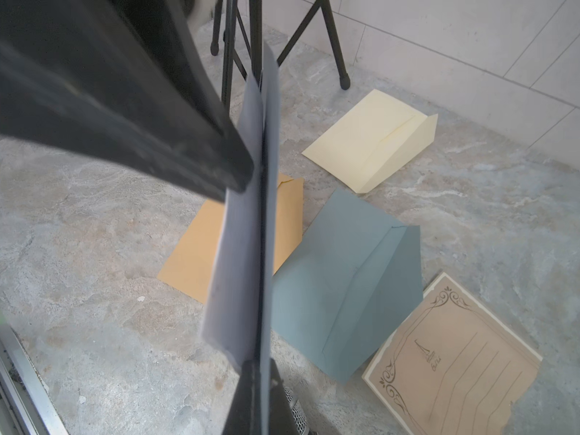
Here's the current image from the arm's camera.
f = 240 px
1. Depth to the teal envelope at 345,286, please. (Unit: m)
Approx. 0.313 m
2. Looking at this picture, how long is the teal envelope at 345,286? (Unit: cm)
Approx. 22.3 cm
